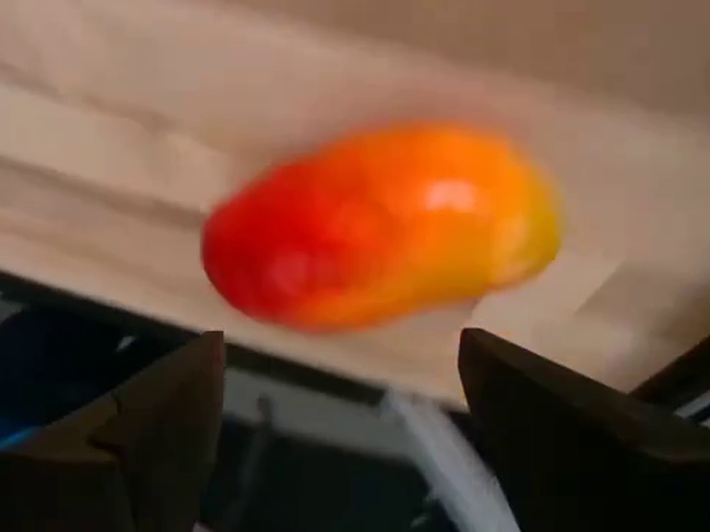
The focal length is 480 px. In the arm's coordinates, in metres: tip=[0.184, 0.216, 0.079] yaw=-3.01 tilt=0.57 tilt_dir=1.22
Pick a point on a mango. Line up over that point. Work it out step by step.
Mango: at (401, 222)
Going straight down, the gripper lands at: (384, 221)
Offset right in the image ≈ 0.004 m
Offset up in the image ≈ -0.001 m
Image right, in the arm's axes = (cos(yaw), sin(yaw)) = (cos(-3.01), sin(-3.01)) = (-0.991, -0.131)
Image up, in the arm's axes = (-sin(yaw), cos(yaw)) = (0.131, -0.991)
Move = offset right × image right + offset up × image up = 0.004 × (-0.991, -0.131) + (-0.001) × (0.131, -0.991) = (-0.004, 0.000) m
Target = tip + move = (0.184, 0.216) + (-0.004, 0.000) = (0.180, 0.216) m
Length of the move = √((-0.004)² + 0.000²) = 0.004 m
Lined up to begin with (within 0.02 m)? 0.004 < 0.02, so yes
